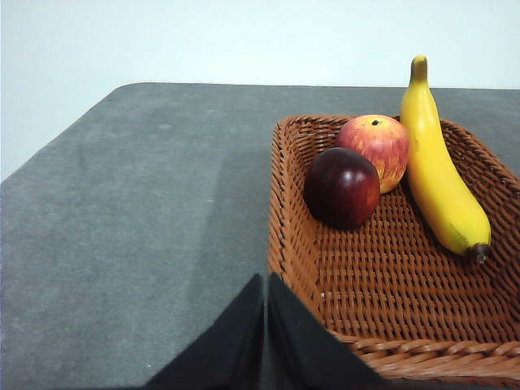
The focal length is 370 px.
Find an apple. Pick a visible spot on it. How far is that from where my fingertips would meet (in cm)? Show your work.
Where the fingertips would meet: pixel (269, 284), depth ≈ 12.3 cm
Apple: pixel (375, 148), depth ≈ 33.1 cm
Forward = object depth − fingertip depth = 33.1 − 12.3 = 20.8 cm
Right of the fingertips ≈ 9.7 cm
Down from the fingertips ≈ -7.2 cm
Total distance = √(forward² + right² + down²) = √(20.8² + 9.7² + (-7.2)²) = 24.1 cm
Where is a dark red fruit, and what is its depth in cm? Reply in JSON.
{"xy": [341, 187], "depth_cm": 29.3}
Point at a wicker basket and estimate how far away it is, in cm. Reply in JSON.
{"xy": [390, 309], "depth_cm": 25.1}
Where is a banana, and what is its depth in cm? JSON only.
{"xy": [439, 174], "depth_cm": 32.2}
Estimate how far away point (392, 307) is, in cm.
25.1
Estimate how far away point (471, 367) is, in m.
0.17
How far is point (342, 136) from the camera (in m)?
0.35
